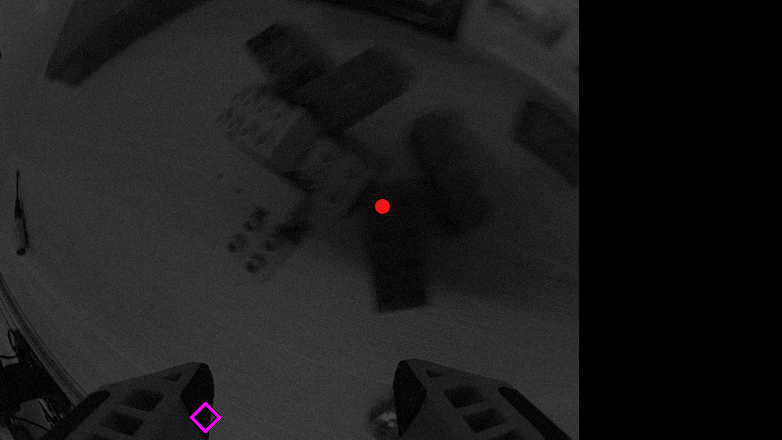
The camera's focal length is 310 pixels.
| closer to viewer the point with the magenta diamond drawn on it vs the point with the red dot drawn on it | point with the magenta diamond drawn on it |
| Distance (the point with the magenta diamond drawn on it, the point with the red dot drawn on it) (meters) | 0.126 |
